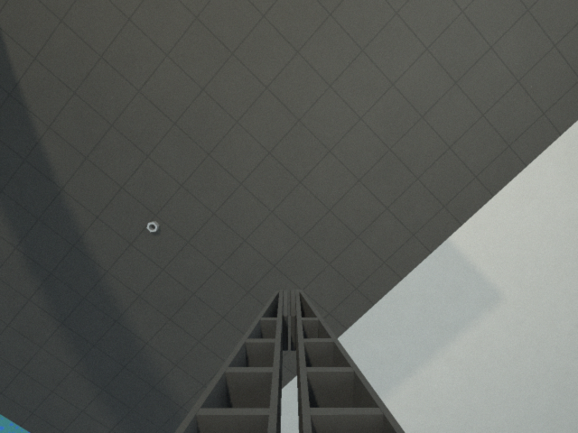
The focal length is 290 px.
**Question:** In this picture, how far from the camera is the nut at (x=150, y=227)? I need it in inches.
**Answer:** 15.4 in

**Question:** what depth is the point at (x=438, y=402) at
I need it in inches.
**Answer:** 61.9 in

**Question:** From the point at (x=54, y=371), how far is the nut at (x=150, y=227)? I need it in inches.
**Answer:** 11.4 in

